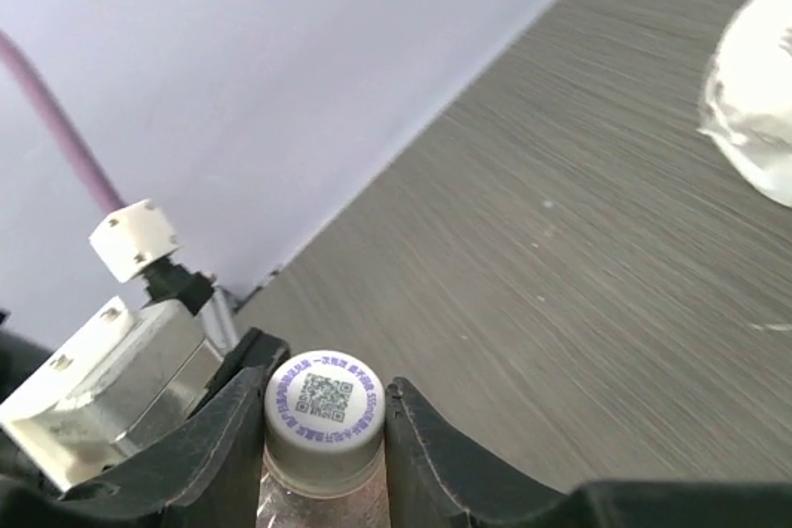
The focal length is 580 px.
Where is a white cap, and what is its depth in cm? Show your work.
Position in the image: (324, 405)
Edges: (324, 351), (324, 496)
Size in pixels = 496 - 351 = 145 px
Real size ≈ 3.6 cm
Distance from the camera = focal length · real size / size in pixels = 580 · 3.6 / 145 = 14.4 cm
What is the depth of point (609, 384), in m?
0.412
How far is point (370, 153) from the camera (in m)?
0.755
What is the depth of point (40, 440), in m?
0.153
